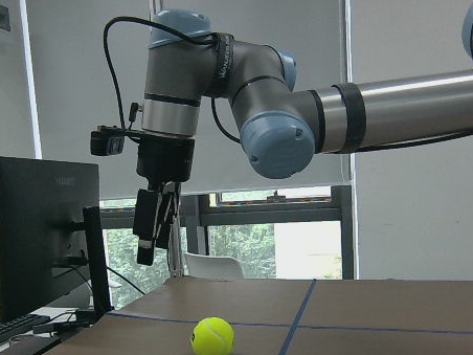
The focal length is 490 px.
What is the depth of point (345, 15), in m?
2.243
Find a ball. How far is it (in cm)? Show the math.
Position in the image: (211, 337)
Edge pixels: (190, 339), (233, 339)
Size in pixels = 233 − 190 = 43 px
True size ≈ 6.6 cm
Distance = focal length × true size ÷ size in pixels = 490 × 6.6 ÷ 43 = 75.2 cm
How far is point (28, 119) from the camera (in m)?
2.678
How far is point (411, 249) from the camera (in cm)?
226.2
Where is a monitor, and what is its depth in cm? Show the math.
Position in the image: (51, 253)
Edge pixels: (50, 161), (55, 301)
Size in pixels = √((55 − 50)² + (301 − 161)²) = 140 px
True size ≈ 31.6 cm
Distance = focal length × true size ÷ size in pixels = 490 × 31.6 ÷ 140 = 110.6 cm
